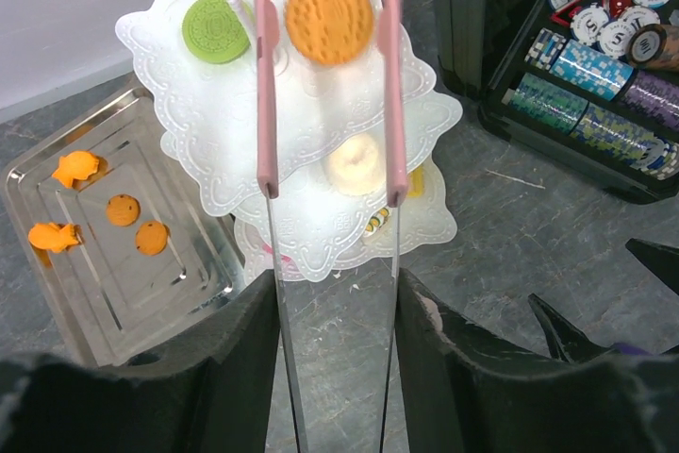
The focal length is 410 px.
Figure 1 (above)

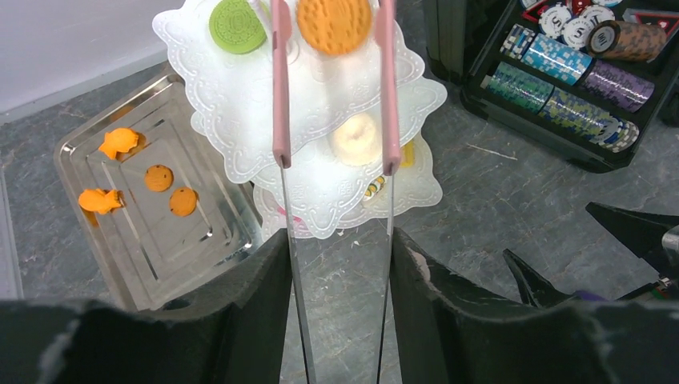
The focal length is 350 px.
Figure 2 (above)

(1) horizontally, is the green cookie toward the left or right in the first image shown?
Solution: left
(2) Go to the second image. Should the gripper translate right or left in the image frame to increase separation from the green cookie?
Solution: right
